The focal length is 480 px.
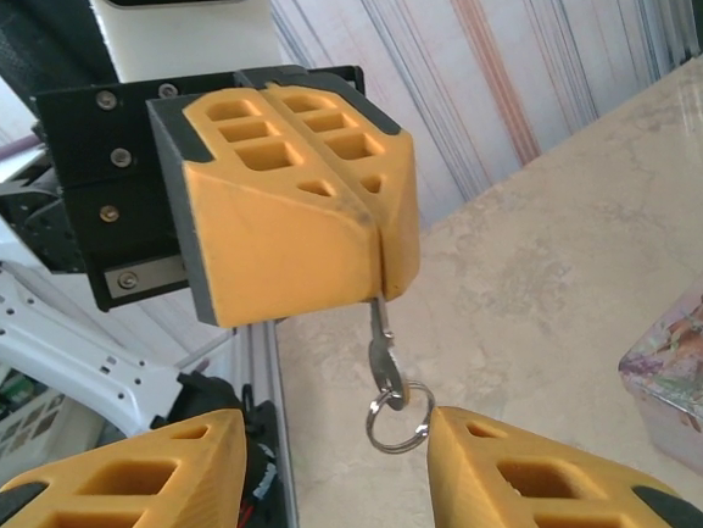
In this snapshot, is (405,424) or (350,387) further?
(350,387)

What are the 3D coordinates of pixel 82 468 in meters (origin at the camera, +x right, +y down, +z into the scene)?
(-0.039, 0.030, 0.068)

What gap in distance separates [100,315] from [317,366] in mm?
370

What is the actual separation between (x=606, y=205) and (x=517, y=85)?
254mm

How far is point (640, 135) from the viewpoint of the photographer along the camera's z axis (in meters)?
0.61

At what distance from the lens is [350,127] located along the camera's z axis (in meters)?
0.11

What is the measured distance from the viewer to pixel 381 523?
416 millimetres

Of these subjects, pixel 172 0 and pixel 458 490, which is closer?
pixel 458 490

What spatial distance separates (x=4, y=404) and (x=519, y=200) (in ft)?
4.01

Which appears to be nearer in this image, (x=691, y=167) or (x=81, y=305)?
(x=691, y=167)

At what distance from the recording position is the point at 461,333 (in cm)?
52.7

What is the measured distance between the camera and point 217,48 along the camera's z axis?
0.14 m

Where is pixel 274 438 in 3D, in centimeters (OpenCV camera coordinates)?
(-8.8, 20.0, 54.9)

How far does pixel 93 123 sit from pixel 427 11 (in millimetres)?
617

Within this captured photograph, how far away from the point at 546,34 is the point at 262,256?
0.73 m

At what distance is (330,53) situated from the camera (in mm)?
634

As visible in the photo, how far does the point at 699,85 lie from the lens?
2.031ft

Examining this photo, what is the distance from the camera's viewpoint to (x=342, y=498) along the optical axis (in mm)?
454

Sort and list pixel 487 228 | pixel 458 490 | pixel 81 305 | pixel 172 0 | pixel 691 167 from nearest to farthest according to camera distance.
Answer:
pixel 458 490 < pixel 172 0 < pixel 691 167 < pixel 487 228 < pixel 81 305

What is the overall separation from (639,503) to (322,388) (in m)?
0.54

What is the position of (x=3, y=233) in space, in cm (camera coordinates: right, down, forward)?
(-19.5, -1.7, 26.0)

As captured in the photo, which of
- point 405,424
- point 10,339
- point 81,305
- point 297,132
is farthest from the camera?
point 81,305

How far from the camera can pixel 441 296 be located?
58.7 cm
